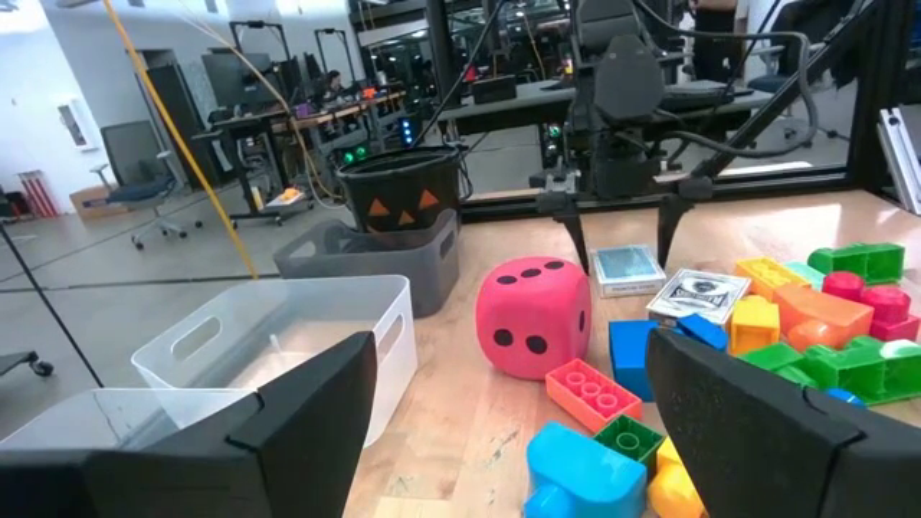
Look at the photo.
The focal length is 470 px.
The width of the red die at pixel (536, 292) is 3.7 in.
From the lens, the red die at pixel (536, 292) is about 14.0 in away.
